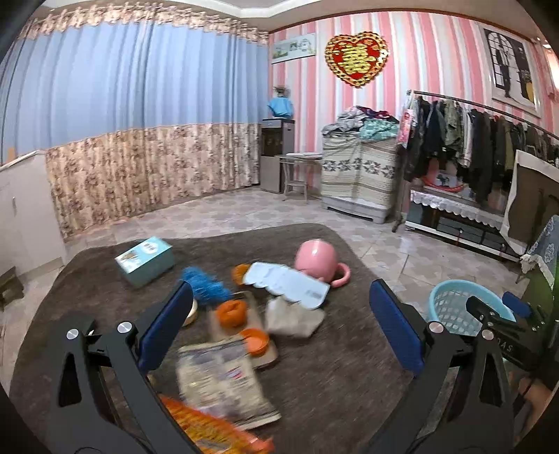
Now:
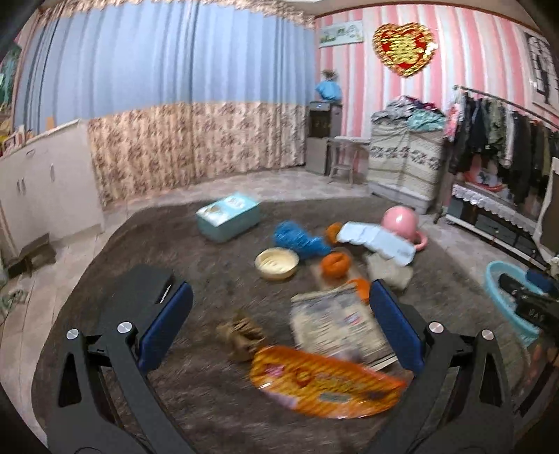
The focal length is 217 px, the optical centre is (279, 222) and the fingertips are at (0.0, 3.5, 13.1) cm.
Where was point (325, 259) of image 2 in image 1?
[220, 307]
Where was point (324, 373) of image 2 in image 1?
[199, 423]
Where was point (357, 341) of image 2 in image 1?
[236, 396]
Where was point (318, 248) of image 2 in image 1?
[217, 294]
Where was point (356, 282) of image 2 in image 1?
[248, 332]
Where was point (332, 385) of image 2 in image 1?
[208, 434]
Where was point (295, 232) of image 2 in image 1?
[196, 278]
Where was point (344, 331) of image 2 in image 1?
[223, 385]
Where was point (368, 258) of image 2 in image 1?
[270, 302]
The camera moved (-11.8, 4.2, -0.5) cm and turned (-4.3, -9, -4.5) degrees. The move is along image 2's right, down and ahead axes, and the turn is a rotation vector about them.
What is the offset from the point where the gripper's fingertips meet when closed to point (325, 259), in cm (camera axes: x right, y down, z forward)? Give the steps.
In image 1: (220, 307)
Lens distortion: too large to triangulate
Estimated depth ≈ 31.6 cm
Right of the camera ≈ 6.8 cm
Down from the camera ≈ 5.6 cm
From the fingertips = (right, down, depth) - fingertips = (6.8, 5.6, 31.6) - (0.0, 3.5, 13.1) = (6.8, 2.1, 18.5) cm
Between the fingers? no
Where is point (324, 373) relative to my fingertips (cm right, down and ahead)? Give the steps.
In image 1: (199, 423)
Lens distortion: too large to triangulate
Estimated depth ≈ 16.7 cm
Right of the camera ≈ 4.3 cm
Down from the camera ≈ 14.5 cm
From the fingertips = (right, down, depth) - fingertips = (4.3, 14.5, 16.7) - (0.0, 3.5, 13.1) = (4.3, 11.0, 3.6) cm
Between the fingers? no
